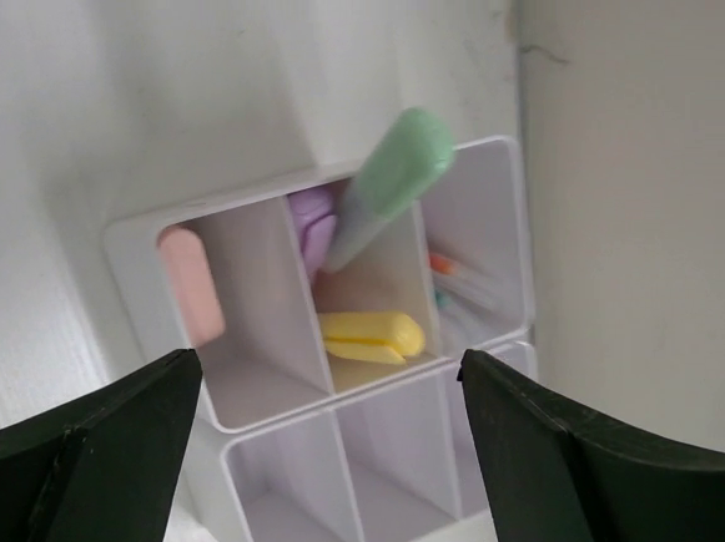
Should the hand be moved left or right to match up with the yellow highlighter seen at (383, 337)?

Right

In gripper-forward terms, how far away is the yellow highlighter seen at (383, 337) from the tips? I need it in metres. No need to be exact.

About 0.04 m

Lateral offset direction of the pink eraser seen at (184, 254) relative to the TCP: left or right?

Left

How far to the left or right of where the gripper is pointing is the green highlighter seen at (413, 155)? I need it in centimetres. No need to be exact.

Right: 3 cm

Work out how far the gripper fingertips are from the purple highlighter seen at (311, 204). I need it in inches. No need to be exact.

About 3 in

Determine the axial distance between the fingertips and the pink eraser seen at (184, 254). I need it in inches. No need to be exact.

About 3 in

